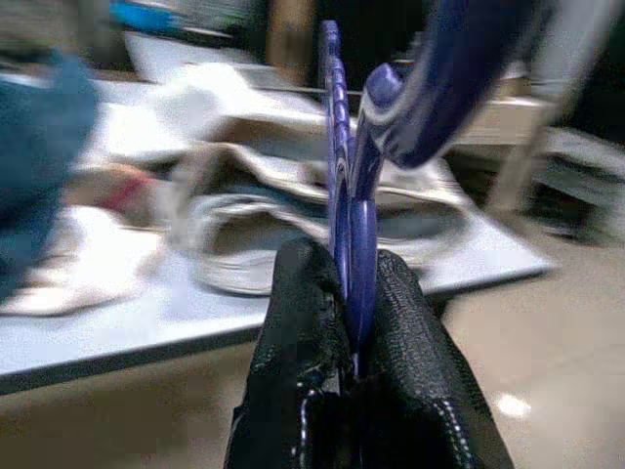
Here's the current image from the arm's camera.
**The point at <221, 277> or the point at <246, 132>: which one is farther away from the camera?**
The point at <246, 132> is further.

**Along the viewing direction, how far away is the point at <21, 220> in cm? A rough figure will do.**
26 cm from the camera.

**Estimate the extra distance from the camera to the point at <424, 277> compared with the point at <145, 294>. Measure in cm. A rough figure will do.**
The gap is 5 cm.

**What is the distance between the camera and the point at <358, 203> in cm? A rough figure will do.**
It's roughly 7 cm from the lens.

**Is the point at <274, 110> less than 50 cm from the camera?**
yes

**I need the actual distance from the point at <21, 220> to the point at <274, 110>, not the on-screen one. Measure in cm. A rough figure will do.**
I get 21 cm.

